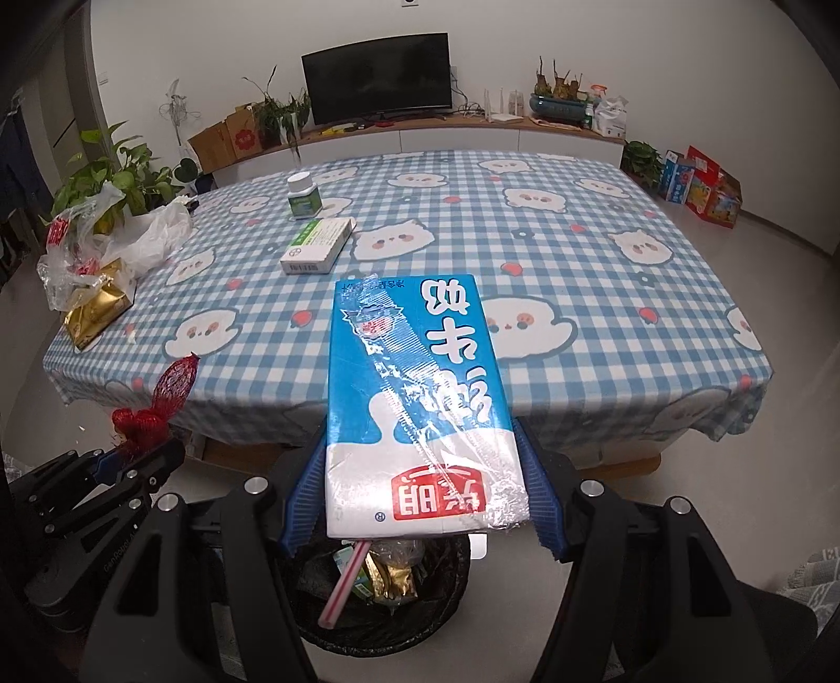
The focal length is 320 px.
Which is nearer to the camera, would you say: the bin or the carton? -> carton
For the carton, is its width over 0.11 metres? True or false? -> false
